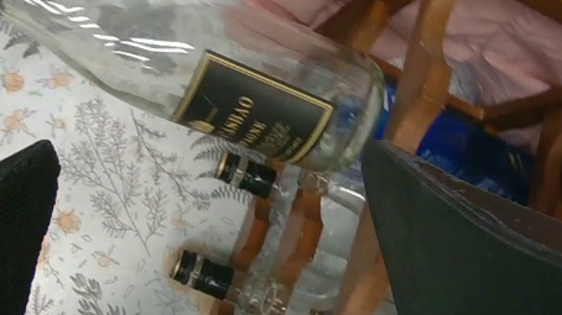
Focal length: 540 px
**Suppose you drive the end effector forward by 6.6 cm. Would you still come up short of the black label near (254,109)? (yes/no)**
Yes

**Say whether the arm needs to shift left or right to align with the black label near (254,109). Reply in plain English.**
Right, judging by the image.

